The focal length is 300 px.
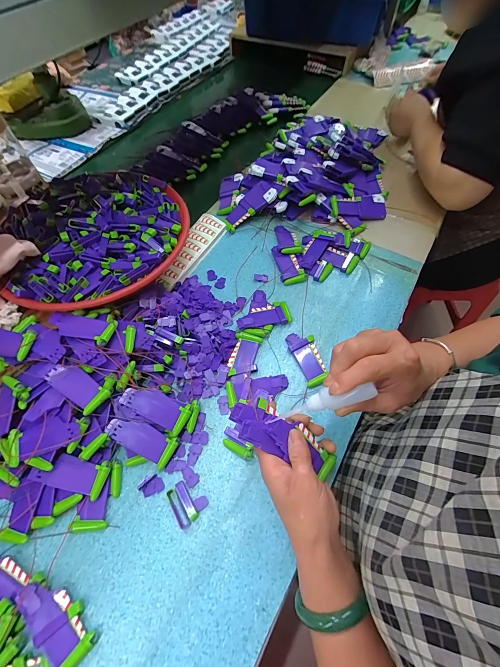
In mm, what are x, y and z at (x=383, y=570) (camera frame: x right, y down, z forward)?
(102, 182, 227)

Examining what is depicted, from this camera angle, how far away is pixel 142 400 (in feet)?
1.281

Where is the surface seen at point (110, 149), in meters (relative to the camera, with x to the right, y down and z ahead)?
(-0.378, -0.497, 0.800)

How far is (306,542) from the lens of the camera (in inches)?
10.80

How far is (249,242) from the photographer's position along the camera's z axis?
0.590m

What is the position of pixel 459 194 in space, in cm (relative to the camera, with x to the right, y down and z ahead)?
(38.8, -25.7, 54.7)

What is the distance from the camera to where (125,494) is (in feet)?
1.218

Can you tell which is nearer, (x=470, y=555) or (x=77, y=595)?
(x=470, y=555)

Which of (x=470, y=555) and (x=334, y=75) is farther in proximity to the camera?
(x=334, y=75)

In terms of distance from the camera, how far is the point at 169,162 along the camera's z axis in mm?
695

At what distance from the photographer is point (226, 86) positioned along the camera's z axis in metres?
1.083

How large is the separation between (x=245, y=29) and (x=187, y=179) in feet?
2.252

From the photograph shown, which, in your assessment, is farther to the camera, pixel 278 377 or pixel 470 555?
pixel 278 377

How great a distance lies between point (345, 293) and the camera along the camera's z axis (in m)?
0.523

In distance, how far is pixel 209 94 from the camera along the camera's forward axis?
104.5 centimetres

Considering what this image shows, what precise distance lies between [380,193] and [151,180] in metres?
0.465

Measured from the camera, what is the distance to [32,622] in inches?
11.78

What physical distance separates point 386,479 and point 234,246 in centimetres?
46.5

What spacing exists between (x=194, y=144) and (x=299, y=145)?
268mm

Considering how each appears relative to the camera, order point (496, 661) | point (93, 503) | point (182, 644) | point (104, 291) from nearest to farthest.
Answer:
point (496, 661)
point (182, 644)
point (93, 503)
point (104, 291)

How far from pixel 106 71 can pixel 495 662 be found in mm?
1573

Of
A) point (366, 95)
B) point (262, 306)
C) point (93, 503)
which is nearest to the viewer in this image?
point (93, 503)

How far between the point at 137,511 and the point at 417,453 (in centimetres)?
32.4
